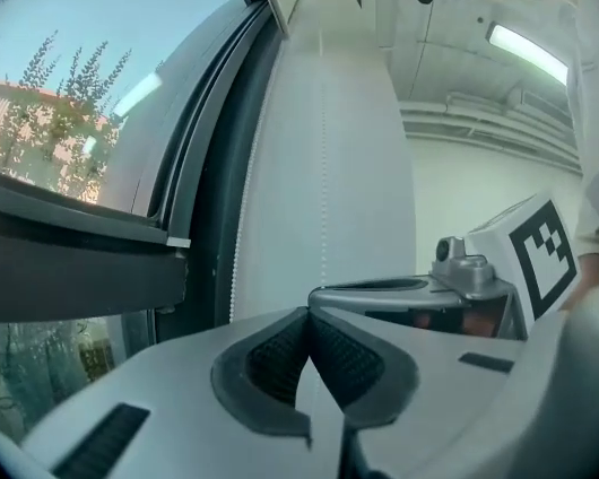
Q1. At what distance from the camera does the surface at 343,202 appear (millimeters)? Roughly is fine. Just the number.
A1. 193

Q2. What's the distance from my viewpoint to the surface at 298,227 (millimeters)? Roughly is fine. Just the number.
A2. 205

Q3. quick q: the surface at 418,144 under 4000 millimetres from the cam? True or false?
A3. true

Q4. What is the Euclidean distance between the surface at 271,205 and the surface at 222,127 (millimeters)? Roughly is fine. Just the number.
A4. 150

